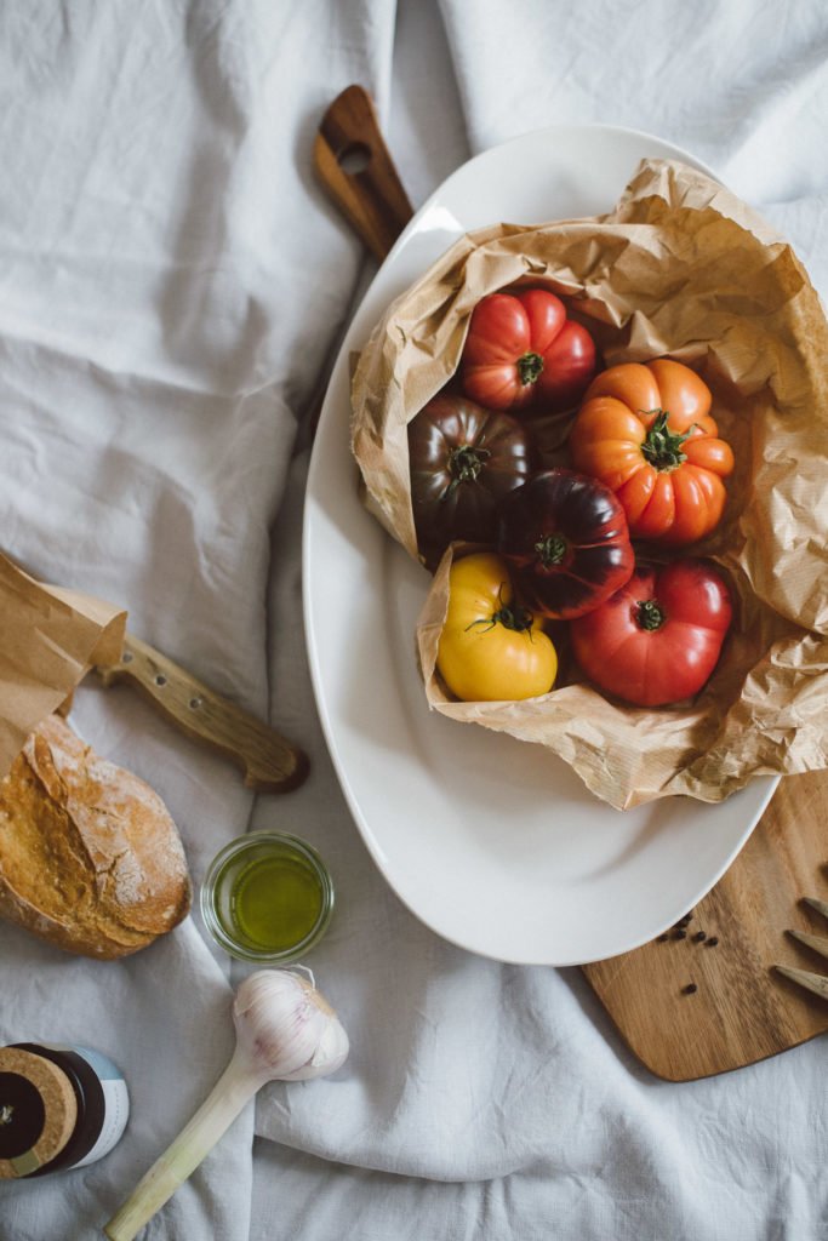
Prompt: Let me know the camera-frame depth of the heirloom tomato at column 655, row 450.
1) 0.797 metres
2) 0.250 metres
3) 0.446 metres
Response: 1) 0.797 metres

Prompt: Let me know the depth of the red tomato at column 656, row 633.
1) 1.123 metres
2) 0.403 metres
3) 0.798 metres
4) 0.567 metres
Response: 3) 0.798 metres

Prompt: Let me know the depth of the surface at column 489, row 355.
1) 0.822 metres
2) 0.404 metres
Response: 1) 0.822 metres

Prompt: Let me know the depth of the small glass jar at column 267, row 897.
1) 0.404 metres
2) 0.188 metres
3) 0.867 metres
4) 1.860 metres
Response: 3) 0.867 metres

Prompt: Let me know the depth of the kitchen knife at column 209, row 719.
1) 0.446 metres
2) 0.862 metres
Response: 2) 0.862 metres

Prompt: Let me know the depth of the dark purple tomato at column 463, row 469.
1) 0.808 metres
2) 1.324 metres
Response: 1) 0.808 metres

